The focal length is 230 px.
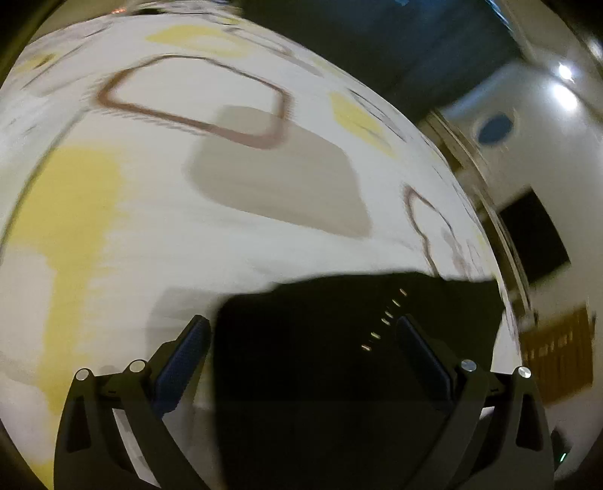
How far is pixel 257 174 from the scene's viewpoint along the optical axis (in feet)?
0.615

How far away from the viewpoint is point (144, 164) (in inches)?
5.00

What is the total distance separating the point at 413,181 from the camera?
0.464 meters

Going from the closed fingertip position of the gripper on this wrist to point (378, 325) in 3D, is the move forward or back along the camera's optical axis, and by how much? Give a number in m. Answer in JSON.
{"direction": "forward", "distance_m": 0.042}

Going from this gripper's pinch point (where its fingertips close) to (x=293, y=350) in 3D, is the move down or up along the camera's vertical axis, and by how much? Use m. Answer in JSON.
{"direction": "down", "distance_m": 0.023}

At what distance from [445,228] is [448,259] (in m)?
0.118

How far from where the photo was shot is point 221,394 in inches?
3.69

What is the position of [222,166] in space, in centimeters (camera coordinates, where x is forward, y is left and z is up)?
(16.9, 6.5, 6.9)

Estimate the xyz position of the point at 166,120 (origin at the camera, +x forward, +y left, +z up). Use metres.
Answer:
(0.155, 0.123, 0.118)

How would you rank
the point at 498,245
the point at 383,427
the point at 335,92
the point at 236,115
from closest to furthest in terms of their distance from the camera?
the point at 383,427 < the point at 236,115 < the point at 335,92 < the point at 498,245

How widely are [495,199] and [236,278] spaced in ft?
9.058

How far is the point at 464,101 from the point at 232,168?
368.5 cm

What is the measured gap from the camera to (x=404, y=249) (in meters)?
0.275

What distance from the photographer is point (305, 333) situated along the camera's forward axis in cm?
13.5

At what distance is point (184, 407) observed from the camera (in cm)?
8.2

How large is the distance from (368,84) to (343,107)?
8.311 feet

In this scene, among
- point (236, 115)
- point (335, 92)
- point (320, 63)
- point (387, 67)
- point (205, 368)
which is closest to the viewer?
point (205, 368)

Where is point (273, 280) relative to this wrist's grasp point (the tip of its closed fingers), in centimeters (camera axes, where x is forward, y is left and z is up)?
(1.8, 1.9, 1.6)

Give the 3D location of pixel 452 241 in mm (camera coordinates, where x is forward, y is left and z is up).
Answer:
(447, -338, 24)

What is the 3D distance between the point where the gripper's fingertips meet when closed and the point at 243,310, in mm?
34

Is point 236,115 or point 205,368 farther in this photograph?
point 236,115

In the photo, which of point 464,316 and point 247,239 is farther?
point 464,316

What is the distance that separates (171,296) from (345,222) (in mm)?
172

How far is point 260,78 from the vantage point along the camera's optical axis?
30.2 cm

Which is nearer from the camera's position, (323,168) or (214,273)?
(214,273)

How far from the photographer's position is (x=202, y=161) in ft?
0.523
